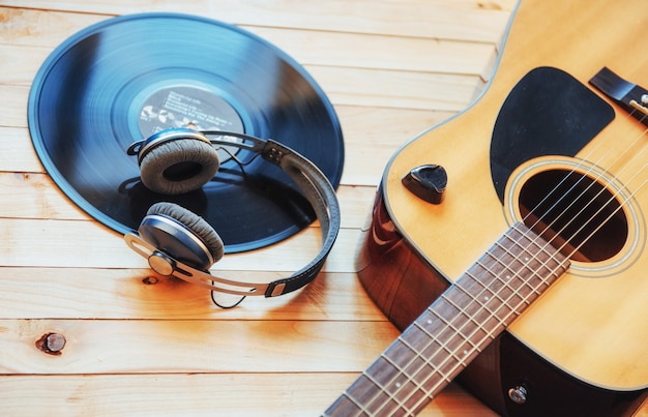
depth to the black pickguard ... 96.3cm
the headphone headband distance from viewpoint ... 97.8cm
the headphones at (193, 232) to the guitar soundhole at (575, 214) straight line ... 33.6cm
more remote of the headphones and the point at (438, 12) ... the point at (438, 12)
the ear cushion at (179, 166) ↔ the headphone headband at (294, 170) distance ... 10.9cm
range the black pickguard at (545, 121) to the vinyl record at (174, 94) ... 34.5cm
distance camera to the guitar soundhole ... 95.1cm
